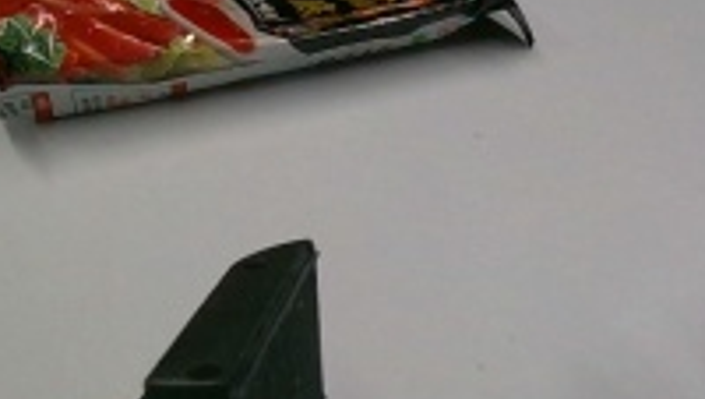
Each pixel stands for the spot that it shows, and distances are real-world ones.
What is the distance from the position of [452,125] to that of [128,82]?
4.41 inches

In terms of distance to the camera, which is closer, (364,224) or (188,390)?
(188,390)

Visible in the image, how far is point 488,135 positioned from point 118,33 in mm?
130

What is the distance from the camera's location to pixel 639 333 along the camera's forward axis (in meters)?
0.195

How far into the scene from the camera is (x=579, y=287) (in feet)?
0.686

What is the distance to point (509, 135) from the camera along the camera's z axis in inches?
10.76

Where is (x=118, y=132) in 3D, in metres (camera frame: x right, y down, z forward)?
(-0.078, -0.022, 0.275)

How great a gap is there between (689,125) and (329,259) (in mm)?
152

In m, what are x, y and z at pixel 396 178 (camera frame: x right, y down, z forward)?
(0.015, -0.007, 0.253)

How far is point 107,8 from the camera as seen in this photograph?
0.275 metres

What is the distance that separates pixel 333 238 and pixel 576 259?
7.2 centimetres

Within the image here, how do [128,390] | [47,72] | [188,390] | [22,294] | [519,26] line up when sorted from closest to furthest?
[188,390] → [128,390] → [22,294] → [47,72] → [519,26]

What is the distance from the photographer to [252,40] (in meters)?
0.283

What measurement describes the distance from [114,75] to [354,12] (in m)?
0.098

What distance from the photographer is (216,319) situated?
0.271ft

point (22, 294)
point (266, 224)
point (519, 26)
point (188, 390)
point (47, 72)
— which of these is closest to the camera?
point (188, 390)

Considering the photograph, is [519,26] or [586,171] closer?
[586,171]

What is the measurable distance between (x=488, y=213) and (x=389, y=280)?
4.4 centimetres

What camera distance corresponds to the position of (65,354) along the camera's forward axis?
0.640 ft

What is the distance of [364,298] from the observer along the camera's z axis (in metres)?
0.209

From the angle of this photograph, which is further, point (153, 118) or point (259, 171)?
point (153, 118)

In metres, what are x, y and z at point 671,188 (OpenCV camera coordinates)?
(0.107, -0.004, 0.246)

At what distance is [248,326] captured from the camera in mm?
80
